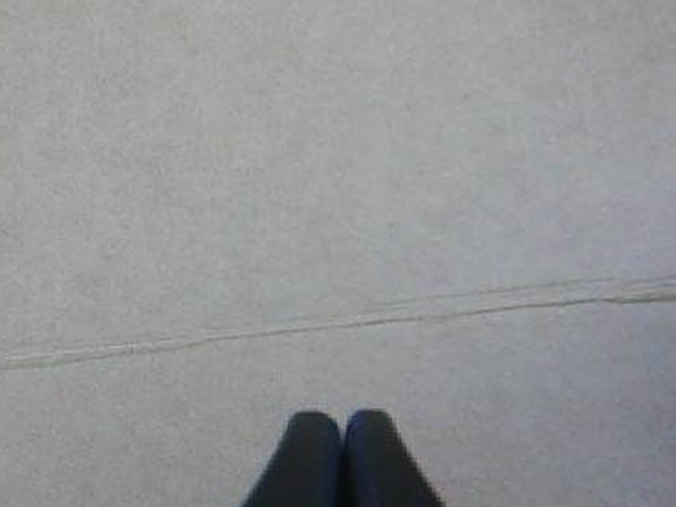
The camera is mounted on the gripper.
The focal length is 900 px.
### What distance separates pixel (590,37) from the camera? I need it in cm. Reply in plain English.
Around 20.2 cm.

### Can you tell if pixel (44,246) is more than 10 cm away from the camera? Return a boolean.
true

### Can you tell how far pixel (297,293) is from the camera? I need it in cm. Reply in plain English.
I'd say 20.3 cm.

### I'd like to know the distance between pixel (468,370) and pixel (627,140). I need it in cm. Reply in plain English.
Looks like 6.1 cm.

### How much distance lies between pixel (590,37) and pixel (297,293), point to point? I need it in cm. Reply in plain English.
That's roughly 8.7 cm.

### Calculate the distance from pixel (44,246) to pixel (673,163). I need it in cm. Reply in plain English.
Approximately 14.5 cm.

